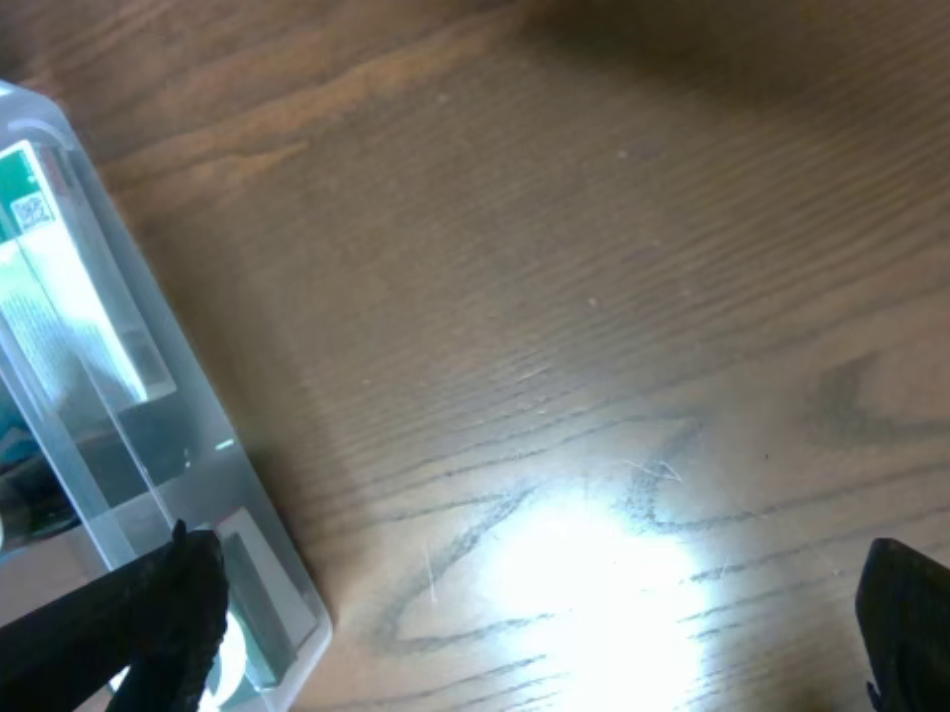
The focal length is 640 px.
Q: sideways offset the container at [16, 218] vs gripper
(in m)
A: 0.22 metres to the left
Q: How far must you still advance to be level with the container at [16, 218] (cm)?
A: about 19 centimetres
